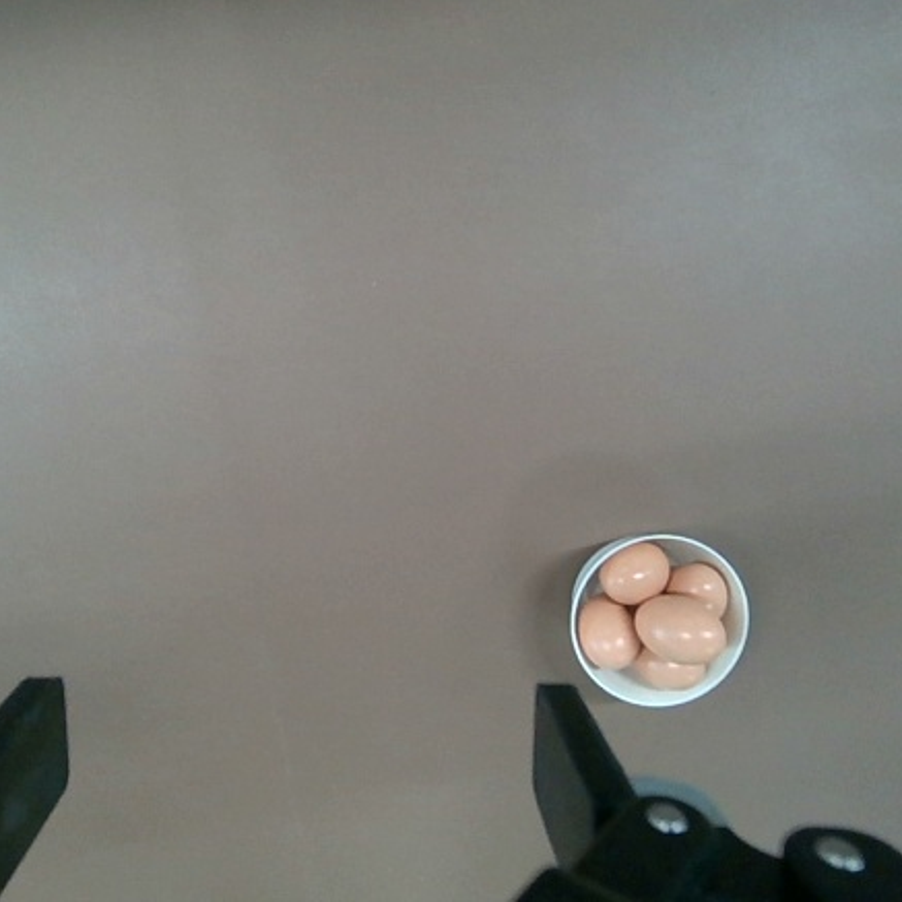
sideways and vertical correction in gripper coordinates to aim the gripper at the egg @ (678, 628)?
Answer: Shift 21.5 cm right and 11.7 cm down.
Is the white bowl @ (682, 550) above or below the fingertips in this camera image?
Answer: The white bowl @ (682, 550) appears above the fingertips in the camera image.
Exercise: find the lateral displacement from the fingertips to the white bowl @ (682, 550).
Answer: For the white bowl: 23.4 cm right.
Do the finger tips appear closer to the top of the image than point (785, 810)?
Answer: Yes.
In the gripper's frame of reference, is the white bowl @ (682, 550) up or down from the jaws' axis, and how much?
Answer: Go 7.9 cm down.
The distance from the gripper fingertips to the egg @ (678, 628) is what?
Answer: 40.8 cm from the fingertips.
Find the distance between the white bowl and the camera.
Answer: Its depth is about 54.2 cm.
